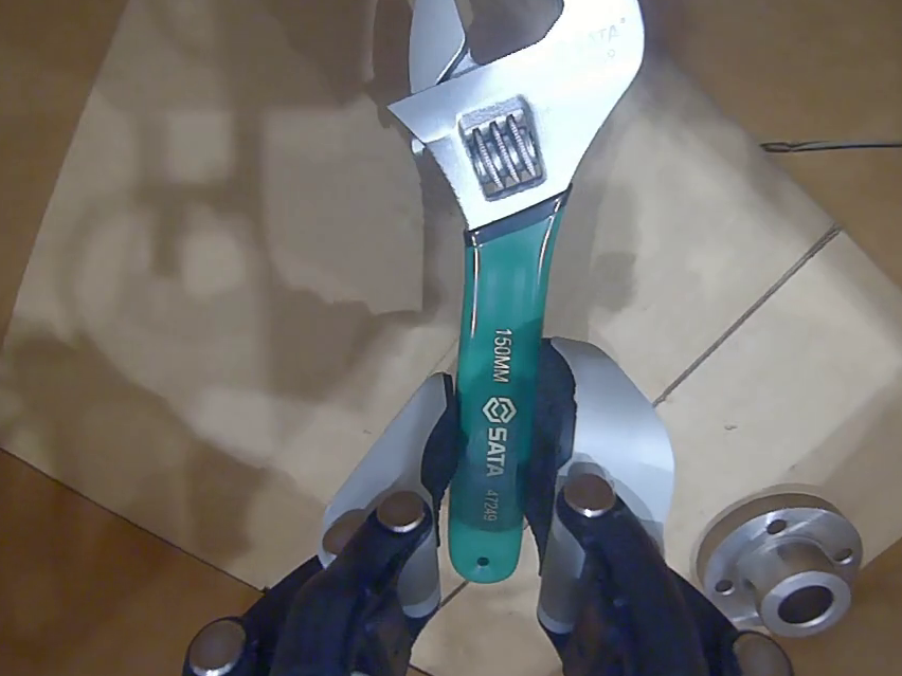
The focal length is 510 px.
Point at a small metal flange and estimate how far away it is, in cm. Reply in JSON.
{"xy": [779, 573], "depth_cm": 16.1}
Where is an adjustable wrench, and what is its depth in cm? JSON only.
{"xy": [522, 131], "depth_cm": 9.5}
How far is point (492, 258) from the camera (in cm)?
10.5
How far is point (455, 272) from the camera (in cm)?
14.4
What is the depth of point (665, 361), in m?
0.153
